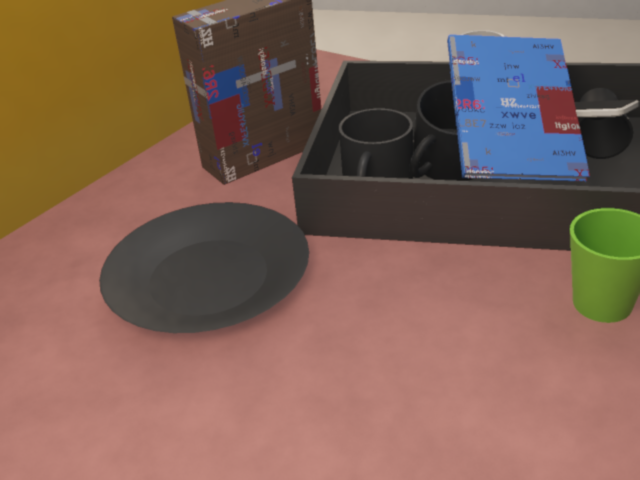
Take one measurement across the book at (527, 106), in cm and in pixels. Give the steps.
Actual size ≈ 13.7 cm
Edges: (455, 114), (573, 101)
Size in the image = √((573 − 455)² + (114 − 101)²) = 119 px
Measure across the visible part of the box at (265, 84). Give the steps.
Actual size ≈ 16.3 cm
Edges: (188, 99), (318, 74)
Size in the image = √((318 − 188)² + (99 − 74)²) = 132 px
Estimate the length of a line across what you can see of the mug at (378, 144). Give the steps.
Actual size ≈ 8.1 cm
Edges: (340, 144), (412, 144)
Size in the image = 412 − 340 = 72 px
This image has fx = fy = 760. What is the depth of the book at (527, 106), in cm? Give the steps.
Distance = focal length × actual size / size in the image = 760 × 13.7 / 119 = 87.5 cm
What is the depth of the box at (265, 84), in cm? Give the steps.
Distance = focal length × actual size / size in the image = 760 × 16.3 / 132 = 93.8 cm
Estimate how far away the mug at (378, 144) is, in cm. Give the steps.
Distance = focal length × actual size / size in the image = 760 × 8.1 / 72 = 85.5 cm
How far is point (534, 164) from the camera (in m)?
0.799
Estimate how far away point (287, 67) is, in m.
0.918
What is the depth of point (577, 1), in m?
3.006
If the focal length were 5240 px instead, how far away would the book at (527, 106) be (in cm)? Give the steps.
Distance = focal length × actual size / size in the image = 5240 × 13.7 / 119 = 603.3 cm
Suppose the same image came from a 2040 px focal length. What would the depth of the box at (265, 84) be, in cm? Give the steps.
Distance = focal length × actual size / size in the image = 2040 × 16.3 / 132 = 251.9 cm
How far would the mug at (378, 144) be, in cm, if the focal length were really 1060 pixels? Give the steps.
Distance = focal length × actual size / size in the image = 1060 × 8.1 / 72 = 119.2 cm
